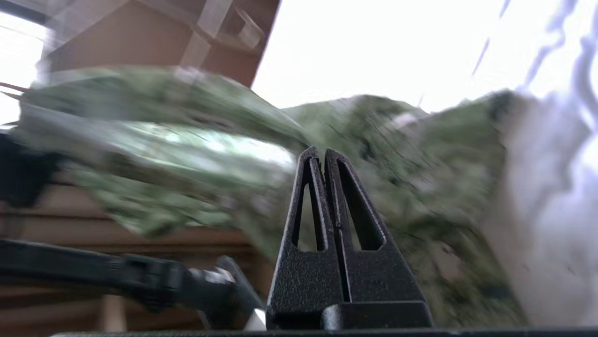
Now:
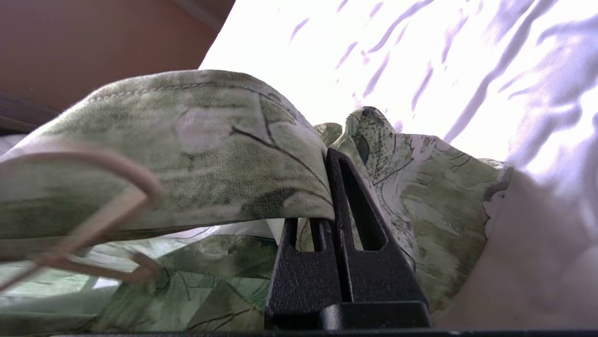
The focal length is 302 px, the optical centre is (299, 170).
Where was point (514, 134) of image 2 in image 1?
[512, 60]
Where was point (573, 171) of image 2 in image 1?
[559, 75]
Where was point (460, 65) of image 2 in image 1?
[462, 18]
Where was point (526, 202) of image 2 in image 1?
[526, 109]
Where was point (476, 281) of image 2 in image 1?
[496, 177]
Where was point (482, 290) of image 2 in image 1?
[501, 183]
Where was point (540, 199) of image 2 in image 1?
[537, 104]
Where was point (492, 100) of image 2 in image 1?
[492, 39]
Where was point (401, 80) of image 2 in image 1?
[417, 42]
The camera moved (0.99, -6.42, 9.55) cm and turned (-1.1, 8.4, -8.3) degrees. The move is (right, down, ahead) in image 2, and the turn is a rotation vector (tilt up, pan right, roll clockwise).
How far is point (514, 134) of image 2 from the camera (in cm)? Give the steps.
Same point in image 1: (512, 60)
Lens distortion: small
Without the rotation = (512, 60) rotated by (1.1, -8.4, 8.3) degrees = (465, 90)
Disparity in x = 465 - 514 = -49 px
Pixels from centre = 465 - 299 = 166 px
Depth = (focal length · move right - pixels from centre · move ahead) / disparity = (302 · 0.99 - 166 · 9.55) / (-49) = (298.98 - 1585.3) / (-49) = -1286.32 / (-49) = 26.3 cm
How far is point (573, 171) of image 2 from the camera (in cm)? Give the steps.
Same point in image 1: (559, 75)
Lens distortion: small
Without the rotation = (559, 75) rotated by (1.1, -8.4, 8.3) degrees = (501, 111)
Disparity in x = 501 - 573 = -72 px
Pixels from centre = 501 - 299 = 202 px
Depth = (focal length · move right - pixels from centre · move ahead) / disparity = (302 · 0.99 - 202 · 9.55) / (-72) = (298.98 - 1929.1) / (-72) = -1630.12 / (-72) = 22.6 cm
